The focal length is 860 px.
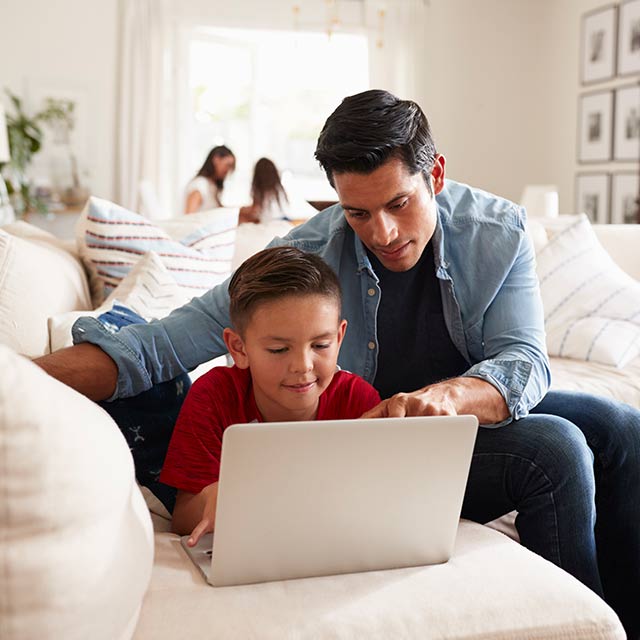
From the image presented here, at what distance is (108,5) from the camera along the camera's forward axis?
6281mm

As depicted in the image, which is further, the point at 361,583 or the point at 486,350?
the point at 486,350

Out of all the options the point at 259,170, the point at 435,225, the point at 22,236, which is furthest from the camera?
the point at 259,170

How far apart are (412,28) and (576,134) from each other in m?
1.57

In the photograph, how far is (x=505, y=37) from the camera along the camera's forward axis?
23.7 feet

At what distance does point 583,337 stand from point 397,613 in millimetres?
2020

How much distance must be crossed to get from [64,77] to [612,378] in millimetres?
4881

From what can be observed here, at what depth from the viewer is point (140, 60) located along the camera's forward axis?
6359 millimetres

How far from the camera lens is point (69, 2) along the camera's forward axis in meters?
6.19

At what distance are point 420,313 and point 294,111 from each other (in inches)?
220

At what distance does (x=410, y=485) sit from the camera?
3.54 ft

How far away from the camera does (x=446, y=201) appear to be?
1738 millimetres

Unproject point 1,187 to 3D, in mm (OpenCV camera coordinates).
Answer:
(-1722, -717, 4652)

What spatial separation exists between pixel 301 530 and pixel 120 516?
0.25 m

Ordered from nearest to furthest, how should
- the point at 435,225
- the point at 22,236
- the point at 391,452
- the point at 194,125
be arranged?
the point at 391,452 → the point at 435,225 → the point at 22,236 → the point at 194,125

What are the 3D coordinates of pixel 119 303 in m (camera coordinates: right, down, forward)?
(-0.43, -0.04, 1.83)

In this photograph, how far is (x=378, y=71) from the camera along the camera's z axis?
22.7ft

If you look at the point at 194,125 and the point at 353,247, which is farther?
the point at 194,125

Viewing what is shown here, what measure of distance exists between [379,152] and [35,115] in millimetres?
5220

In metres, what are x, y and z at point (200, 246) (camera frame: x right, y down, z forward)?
(-0.35, -0.22, 2.55)

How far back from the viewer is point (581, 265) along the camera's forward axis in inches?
118

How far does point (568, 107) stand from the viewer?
6.82 m

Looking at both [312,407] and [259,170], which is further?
[259,170]
